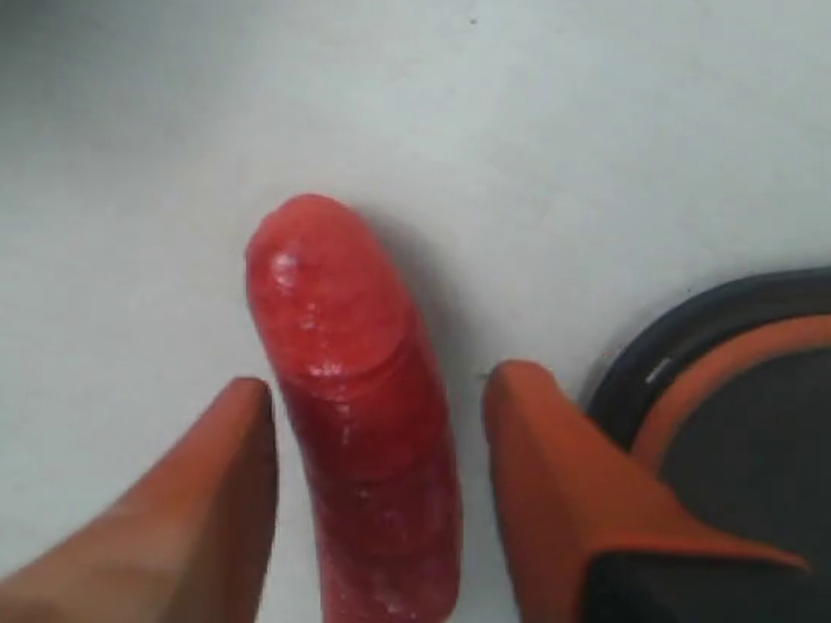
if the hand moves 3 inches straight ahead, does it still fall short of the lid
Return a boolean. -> false
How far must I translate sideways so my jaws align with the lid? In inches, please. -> right by 3.3 inches
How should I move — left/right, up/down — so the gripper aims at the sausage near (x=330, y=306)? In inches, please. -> left by 0.4 inches, then up by 0.8 inches
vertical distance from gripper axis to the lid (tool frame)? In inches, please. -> down by 1.2 inches
